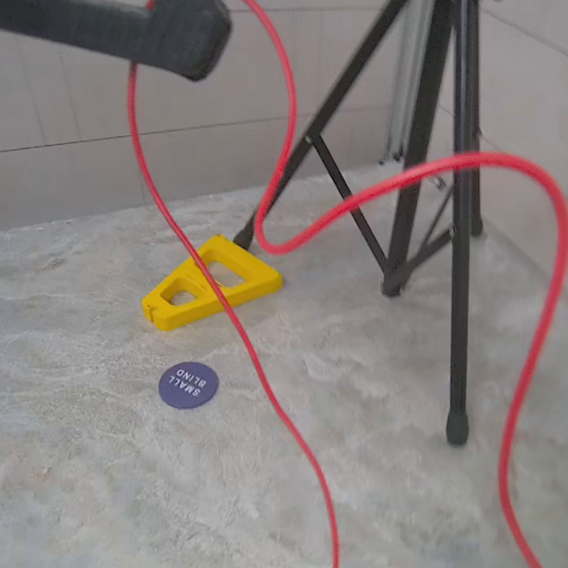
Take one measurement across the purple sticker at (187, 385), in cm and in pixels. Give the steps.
True span: about 5.0 cm
Edge pixels: (158, 385), (218, 385)
Span in pixels = 218 - 158 = 60 px
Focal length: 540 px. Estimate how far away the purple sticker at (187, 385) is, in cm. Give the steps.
Depth = focal length * true span / span in pixels = 540 * 5.0 / 60 = 45.0 cm
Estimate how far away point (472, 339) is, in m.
0.55
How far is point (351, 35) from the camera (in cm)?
74.9
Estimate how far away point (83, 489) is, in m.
0.40
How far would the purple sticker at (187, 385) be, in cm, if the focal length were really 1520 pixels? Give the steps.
Depth = focal length * true span / span in pixels = 1520 * 5.0 / 60 = 126.7 cm
